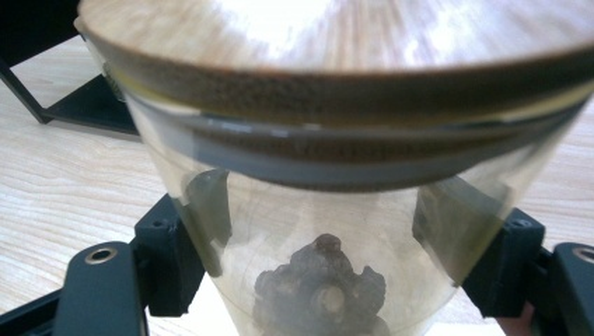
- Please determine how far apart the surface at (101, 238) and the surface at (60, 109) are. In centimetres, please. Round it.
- They're about 21 cm apart.
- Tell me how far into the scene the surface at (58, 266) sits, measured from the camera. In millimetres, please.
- I'd say 215 mm.
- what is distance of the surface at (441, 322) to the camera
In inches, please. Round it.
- It's roughly 7 in from the lens.
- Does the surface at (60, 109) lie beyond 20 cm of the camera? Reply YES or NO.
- YES
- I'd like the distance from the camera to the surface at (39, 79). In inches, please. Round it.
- Somewhere near 18 in.
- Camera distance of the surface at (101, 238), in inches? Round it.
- That's 9 in.
